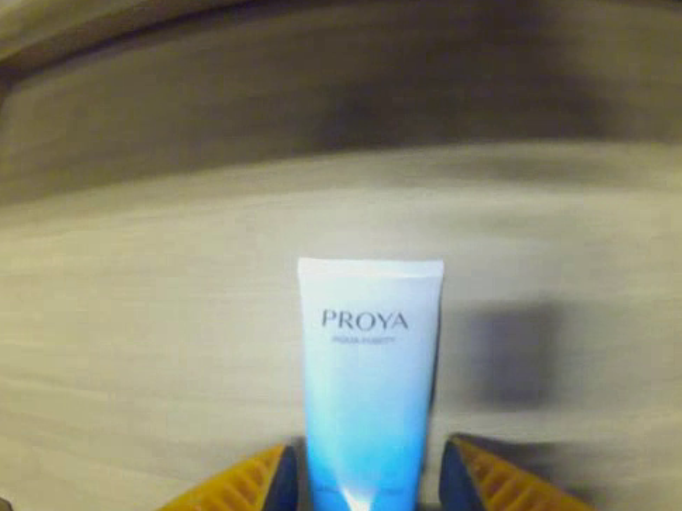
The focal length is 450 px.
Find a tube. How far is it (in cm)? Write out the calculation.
Position in the image: (342, 373)
Endpoints: (306, 423), (426, 426)
Span in the image = sqrt((426 - 306)^2 + (426 - 423)^2) = 120 px
Real span: about 3.9 cm
Depth = focal length * real span / span in the image = 450 * 3.9 / 120 = 14.6 cm
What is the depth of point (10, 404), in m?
0.17
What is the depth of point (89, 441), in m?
0.16
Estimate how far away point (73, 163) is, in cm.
18.5
